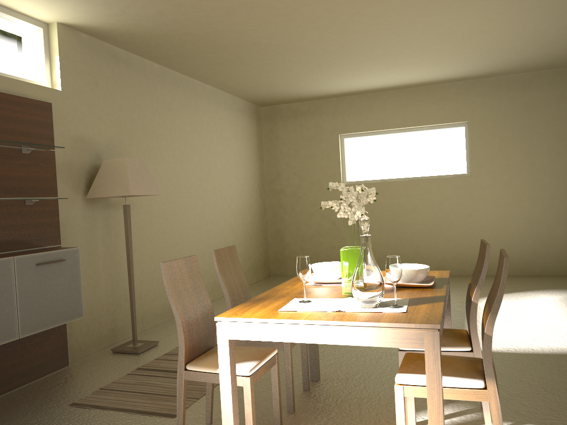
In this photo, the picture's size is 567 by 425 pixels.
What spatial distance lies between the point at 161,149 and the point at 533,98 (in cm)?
536

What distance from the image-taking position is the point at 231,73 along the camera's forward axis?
6.34 m

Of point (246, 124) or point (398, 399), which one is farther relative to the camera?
point (246, 124)

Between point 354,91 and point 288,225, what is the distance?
251 cm

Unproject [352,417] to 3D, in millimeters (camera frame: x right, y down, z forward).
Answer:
(414, 1222, 2925)

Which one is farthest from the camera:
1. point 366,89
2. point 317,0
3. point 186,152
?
point 366,89

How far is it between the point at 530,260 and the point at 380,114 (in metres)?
3.18

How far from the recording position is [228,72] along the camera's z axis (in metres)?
6.28

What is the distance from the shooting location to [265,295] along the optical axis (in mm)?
2732

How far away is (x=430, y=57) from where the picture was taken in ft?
20.1

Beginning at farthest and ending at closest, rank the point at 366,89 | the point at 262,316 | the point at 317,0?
the point at 366,89
the point at 317,0
the point at 262,316

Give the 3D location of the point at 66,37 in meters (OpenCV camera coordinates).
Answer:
(-1.95, -1.57, 4.41)

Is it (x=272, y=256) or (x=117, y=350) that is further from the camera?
(x=272, y=256)

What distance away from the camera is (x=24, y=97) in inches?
154

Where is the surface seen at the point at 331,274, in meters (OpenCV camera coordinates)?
(0.29, 0.37, 2.96)

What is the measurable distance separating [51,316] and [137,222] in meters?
1.75

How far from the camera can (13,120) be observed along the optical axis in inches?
150

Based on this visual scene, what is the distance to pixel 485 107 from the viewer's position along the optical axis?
7400 millimetres

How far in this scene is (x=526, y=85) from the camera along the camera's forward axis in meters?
7.19

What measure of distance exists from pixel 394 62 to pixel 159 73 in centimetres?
292

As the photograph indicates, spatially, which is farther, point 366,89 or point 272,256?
point 272,256

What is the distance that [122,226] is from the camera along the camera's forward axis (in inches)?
198

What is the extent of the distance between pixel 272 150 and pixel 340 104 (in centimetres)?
143
